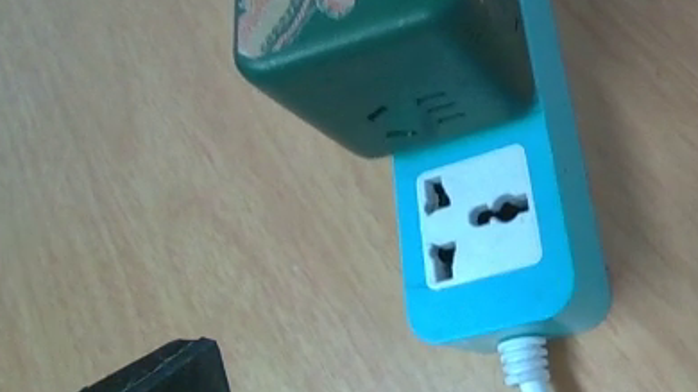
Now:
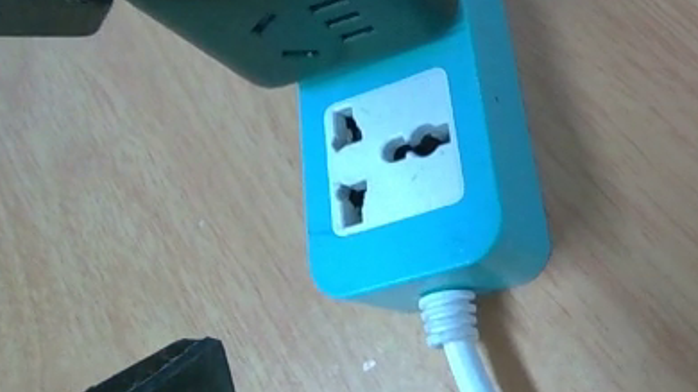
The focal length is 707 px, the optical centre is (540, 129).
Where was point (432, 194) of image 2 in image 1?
[513, 255]
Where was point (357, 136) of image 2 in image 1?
[444, 202]
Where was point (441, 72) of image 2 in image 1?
[519, 148]
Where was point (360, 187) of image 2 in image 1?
[449, 246]
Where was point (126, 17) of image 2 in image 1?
[221, 77]
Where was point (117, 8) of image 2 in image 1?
[212, 68]
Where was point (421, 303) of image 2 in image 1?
[500, 347]
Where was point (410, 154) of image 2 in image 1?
[494, 220]
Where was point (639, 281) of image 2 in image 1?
[689, 332]
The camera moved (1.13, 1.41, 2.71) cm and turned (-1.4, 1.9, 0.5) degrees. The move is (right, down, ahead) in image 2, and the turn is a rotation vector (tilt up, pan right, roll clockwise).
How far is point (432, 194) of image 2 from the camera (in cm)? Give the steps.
In image 1: (513, 255)
Lens distortion: small
Without the rotation = (513, 255) rotated by (1.4, -1.9, -0.5) degrees = (491, 238)
Shift in x = 491 - 432 = 59 px
Pixels from centre = 491 - 540 = -49 px
Depth = (focal length * move right - pixels from centre * move ahead) / shift = (707 * 1.13 - (-49) * 2.71) / 59 = (798.91 - (-132.79)) / 59 = 931.7 / 59 = 15.8 cm
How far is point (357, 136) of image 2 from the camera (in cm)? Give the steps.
In image 1: (444, 202)
Lens distortion: small
Without the rotation = (444, 202) rotated by (1.4, -1.9, -0.5) degrees = (421, 186)
Shift in x = 421 - 357 = 64 px
Pixels from centre = 421 - 540 = -119 px
Depth = (focal length * move right - pixels from centre * move ahead) / shift = (707 * 1.13 - (-119) * 2.71) / 64 = (798.91 - (-322.49)) / 64 = 1121.4 / 64 = 17.5 cm
